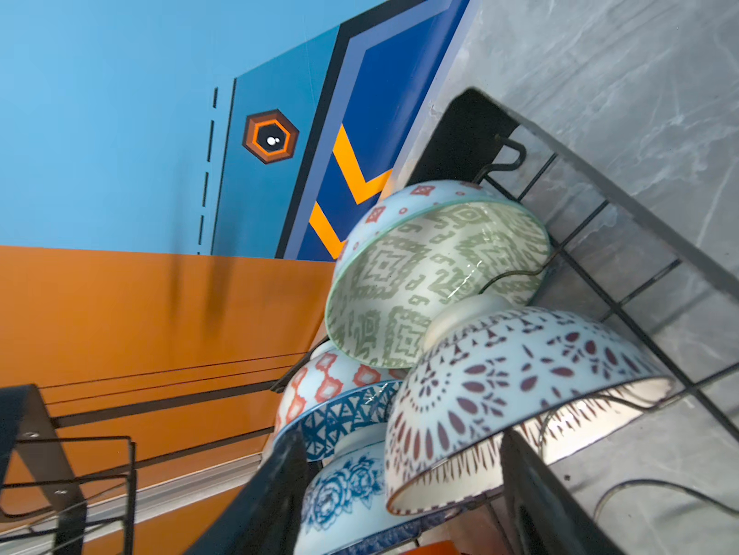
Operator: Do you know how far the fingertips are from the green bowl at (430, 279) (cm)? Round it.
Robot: 13
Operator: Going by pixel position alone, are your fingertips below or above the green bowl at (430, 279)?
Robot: below
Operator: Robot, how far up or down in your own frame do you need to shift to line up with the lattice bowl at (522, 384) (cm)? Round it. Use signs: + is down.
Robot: -2
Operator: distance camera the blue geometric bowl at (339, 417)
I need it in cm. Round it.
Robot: 19
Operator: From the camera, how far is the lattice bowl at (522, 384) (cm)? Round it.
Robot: 9
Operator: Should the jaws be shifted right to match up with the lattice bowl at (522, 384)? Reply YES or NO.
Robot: YES
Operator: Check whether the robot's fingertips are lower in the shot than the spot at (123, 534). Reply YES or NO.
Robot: NO
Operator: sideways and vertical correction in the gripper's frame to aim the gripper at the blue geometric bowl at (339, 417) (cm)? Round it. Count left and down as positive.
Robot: [+4, +8]
